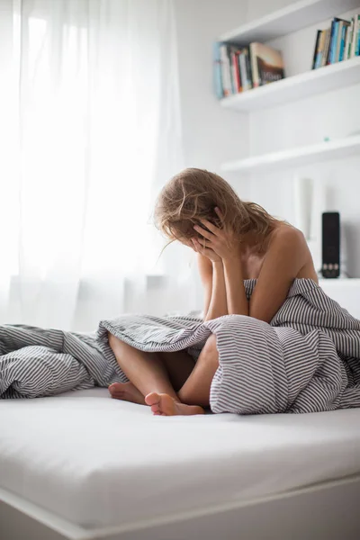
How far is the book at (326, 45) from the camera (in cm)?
285.9
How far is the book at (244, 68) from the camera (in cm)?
320.7
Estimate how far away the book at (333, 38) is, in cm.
282.8
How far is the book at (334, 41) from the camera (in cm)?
281.1
